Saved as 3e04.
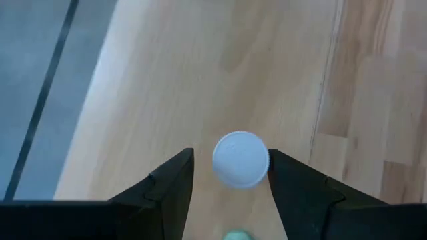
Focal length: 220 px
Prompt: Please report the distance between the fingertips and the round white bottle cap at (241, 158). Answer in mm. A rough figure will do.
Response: about 10 millimeters

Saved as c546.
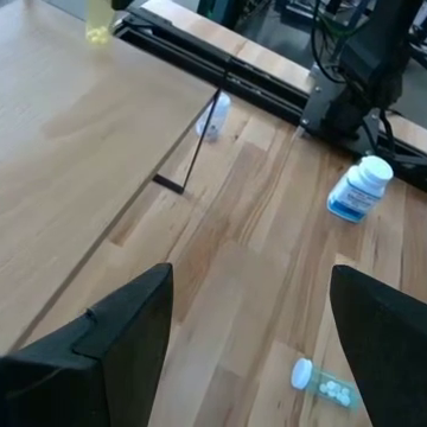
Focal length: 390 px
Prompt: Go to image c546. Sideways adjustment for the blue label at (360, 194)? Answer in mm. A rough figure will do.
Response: right: 158 millimeters

